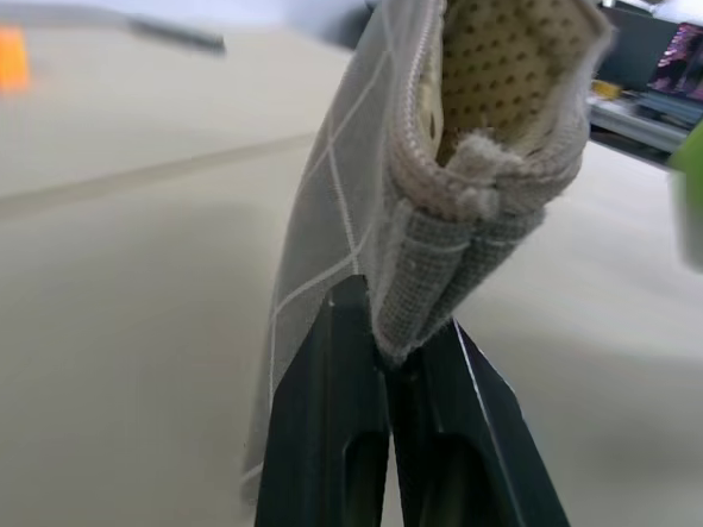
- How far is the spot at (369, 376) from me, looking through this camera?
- approximately 6.2 cm
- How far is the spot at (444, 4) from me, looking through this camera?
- approximately 7.9 cm
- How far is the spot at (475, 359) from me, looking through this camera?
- approximately 6.7 cm
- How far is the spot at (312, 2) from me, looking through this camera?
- approximately 82.5 cm
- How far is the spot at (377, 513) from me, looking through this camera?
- approximately 6.4 cm
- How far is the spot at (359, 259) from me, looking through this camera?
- approximately 10.1 cm
